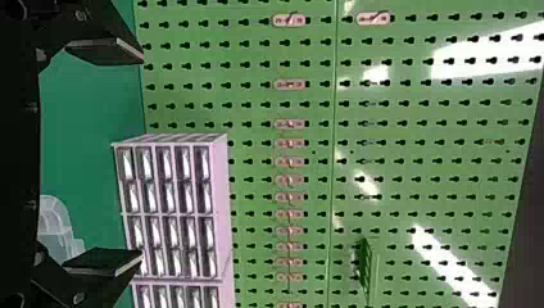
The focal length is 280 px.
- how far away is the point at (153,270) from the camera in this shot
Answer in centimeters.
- 65.6 centimeters
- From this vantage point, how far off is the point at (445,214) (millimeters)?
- 758 millimeters
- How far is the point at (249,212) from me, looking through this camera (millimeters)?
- 794 millimeters
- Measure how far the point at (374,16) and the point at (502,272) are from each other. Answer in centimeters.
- 78.8 centimeters
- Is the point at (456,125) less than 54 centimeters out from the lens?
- No
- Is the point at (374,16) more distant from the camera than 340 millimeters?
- Yes
